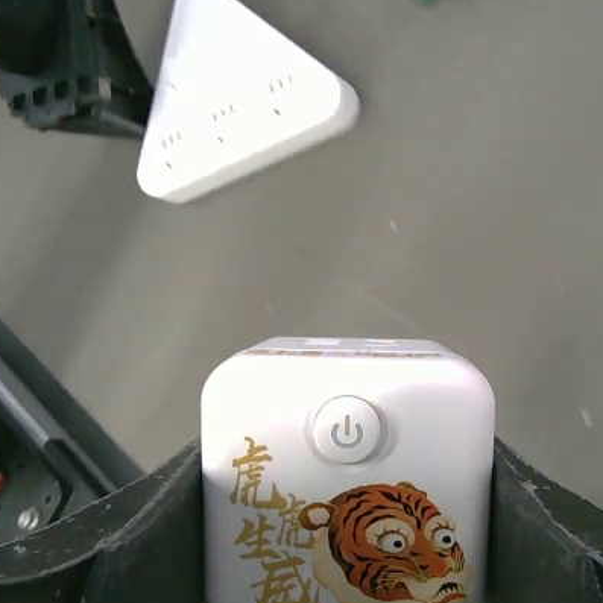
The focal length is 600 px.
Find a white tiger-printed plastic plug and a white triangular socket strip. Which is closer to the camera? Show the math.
White tiger-printed plastic plug: at (347, 448), depth ≈ 11.0 cm
White triangular socket strip: at (242, 101), depth ≈ 35.2 cm
Depths: 11.0 < 35.2
Answer: white tiger-printed plastic plug
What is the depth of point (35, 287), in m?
0.471
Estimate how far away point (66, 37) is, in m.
0.315
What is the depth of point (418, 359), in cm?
11.7
